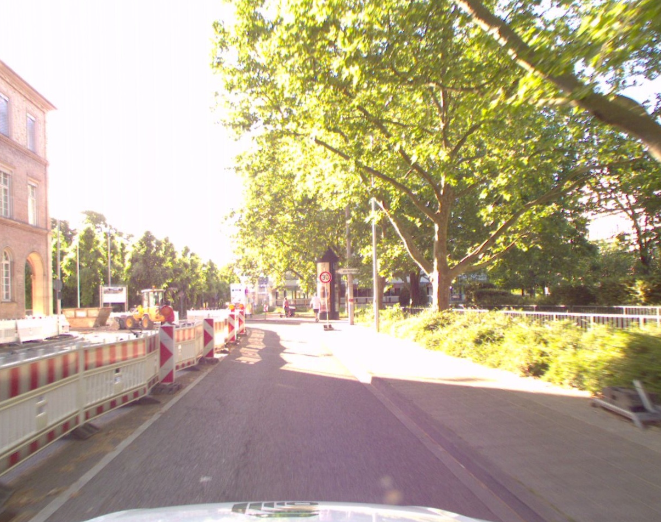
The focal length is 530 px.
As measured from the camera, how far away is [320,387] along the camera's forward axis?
31.8 ft

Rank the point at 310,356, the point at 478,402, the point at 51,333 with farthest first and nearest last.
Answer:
the point at 51,333 > the point at 310,356 > the point at 478,402

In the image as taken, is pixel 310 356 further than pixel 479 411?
Yes

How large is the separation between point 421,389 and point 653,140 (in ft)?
14.9

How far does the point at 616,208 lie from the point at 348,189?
361 inches

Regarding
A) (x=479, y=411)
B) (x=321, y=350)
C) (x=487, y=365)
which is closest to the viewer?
(x=479, y=411)

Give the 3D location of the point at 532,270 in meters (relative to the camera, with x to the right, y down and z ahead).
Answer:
(10.12, 0.56, 28.77)

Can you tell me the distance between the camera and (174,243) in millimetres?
62361

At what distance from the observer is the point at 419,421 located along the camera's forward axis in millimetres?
6774

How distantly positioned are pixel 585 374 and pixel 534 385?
885 millimetres

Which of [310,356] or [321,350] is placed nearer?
[310,356]

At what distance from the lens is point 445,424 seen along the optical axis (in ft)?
20.2

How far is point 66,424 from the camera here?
5451 millimetres

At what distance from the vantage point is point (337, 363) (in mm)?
13654

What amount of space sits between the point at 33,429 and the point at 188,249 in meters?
73.2

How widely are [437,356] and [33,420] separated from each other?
10.2 metres

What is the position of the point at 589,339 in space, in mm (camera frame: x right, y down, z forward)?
(4056, 1264, 8968)

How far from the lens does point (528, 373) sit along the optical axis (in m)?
9.54

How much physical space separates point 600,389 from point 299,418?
147 inches

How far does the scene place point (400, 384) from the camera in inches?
362

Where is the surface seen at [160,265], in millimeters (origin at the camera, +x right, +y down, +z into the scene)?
(-18237, 453, 54871)

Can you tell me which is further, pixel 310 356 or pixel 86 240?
pixel 86 240

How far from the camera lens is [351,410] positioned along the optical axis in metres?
7.62
